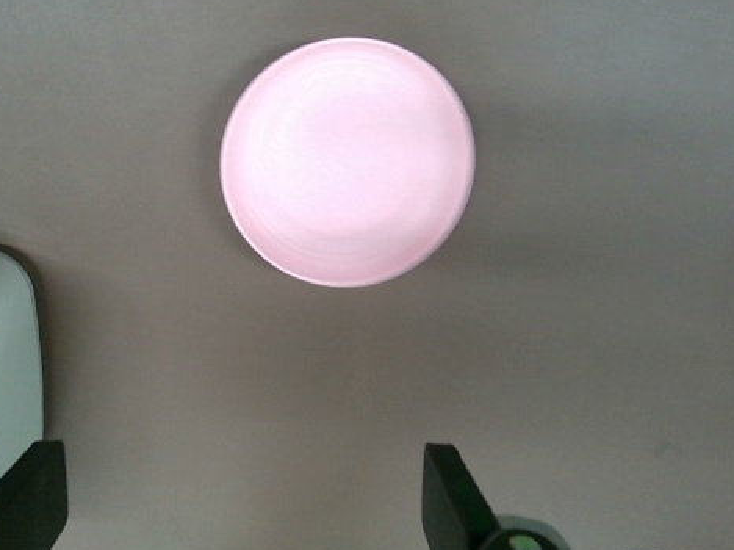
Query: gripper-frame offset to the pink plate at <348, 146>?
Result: Right 2.5 inches, up 4.7 inches, forward 13.6 inches.
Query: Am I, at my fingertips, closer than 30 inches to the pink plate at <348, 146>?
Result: Yes.
